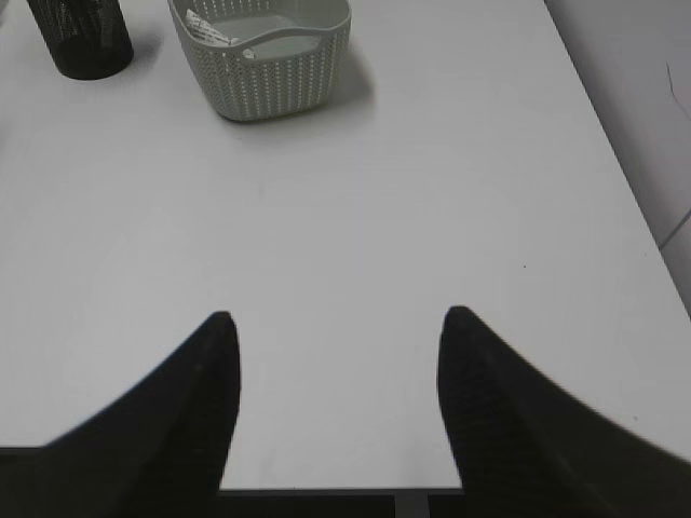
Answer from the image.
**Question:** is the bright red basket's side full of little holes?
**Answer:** it has holes, but it's grey

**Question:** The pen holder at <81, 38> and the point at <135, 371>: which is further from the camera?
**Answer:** That would be the pen holder at <81, 38>.

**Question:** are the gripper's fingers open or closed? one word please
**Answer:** open

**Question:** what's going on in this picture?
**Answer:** a mostly bare white tabletop with a grey basket and a black container near the far edge of the view, and two dark gripper fingers in front.

